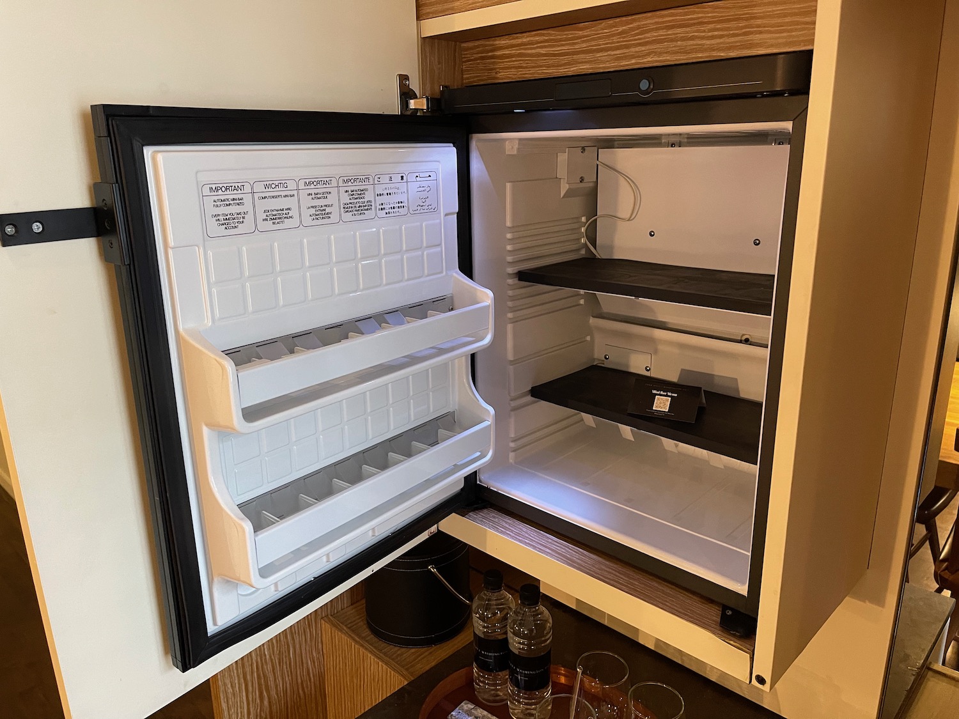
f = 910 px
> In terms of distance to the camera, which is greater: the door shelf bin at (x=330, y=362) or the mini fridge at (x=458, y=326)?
The mini fridge.
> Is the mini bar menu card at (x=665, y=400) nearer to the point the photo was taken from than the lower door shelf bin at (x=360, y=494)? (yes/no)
No.
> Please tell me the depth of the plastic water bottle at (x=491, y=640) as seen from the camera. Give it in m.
~1.168 meters.
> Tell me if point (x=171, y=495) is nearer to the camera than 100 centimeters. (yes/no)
Yes.
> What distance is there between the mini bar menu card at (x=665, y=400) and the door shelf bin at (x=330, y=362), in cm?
~42.9 centimeters.
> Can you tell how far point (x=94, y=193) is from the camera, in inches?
~30.4 inches.
